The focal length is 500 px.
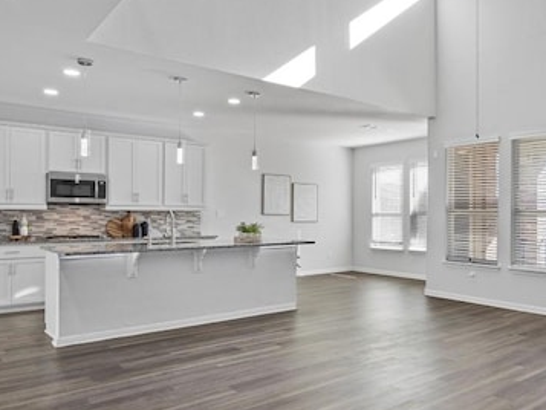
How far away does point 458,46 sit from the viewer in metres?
6.62

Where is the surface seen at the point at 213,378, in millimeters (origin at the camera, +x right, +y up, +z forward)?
(-417, -1281, 3791)

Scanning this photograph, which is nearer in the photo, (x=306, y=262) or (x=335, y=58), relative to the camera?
(x=335, y=58)

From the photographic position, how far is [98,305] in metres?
5.10

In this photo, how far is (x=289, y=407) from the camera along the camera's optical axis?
124 inches

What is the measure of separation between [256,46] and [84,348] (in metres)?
3.31

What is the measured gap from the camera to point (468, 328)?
497 centimetres

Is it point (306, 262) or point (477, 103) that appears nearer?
point (477, 103)

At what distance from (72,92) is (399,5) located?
4.30 meters

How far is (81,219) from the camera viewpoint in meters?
7.52

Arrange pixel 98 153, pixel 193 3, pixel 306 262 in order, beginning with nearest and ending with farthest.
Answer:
pixel 193 3
pixel 98 153
pixel 306 262

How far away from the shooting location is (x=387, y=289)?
7.63 metres

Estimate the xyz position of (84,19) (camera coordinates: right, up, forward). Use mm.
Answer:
(-1403, 1422, 4091)

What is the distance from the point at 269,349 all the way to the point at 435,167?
390 cm

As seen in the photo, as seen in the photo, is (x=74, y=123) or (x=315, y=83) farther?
(x=74, y=123)

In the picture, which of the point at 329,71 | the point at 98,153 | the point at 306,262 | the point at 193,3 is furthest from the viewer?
the point at 306,262

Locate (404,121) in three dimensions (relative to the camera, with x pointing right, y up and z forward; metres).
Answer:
(2.00, 1.26, 7.32)

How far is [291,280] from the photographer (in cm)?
632

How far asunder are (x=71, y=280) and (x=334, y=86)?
11.3 ft

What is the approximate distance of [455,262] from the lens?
21.8ft

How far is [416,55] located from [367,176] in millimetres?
3617

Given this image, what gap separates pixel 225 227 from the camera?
8865 mm

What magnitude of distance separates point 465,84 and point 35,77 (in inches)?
204
